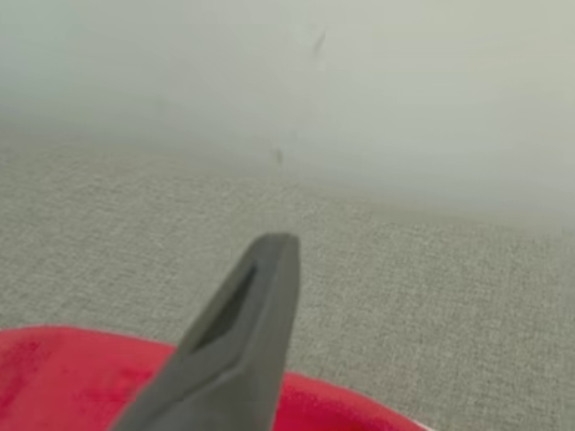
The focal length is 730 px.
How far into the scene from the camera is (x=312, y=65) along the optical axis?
466 millimetres

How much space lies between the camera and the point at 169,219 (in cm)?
34.5

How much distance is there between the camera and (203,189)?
14.43 inches

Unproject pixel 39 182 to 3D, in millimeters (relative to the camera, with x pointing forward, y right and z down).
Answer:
(378, -113, -15)

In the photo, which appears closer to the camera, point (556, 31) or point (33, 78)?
point (556, 31)

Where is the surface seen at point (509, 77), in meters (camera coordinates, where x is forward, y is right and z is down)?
(0.415, 0.130, -0.083)

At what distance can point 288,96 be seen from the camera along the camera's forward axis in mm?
486

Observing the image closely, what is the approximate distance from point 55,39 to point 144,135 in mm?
82

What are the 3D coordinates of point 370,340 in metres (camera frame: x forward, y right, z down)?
(0.269, 0.031, 0.046)

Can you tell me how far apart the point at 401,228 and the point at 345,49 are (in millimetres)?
163

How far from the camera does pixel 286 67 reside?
47.4cm

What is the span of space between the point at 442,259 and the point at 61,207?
17.3 centimetres

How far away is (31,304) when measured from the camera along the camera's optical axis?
0.300m

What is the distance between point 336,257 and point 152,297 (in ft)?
0.242

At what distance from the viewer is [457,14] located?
40.8 centimetres

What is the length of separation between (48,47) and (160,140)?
0.301 ft

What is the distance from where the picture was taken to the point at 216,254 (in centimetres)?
32.1

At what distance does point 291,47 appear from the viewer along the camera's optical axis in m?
0.465

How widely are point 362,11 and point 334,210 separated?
14.9 centimetres
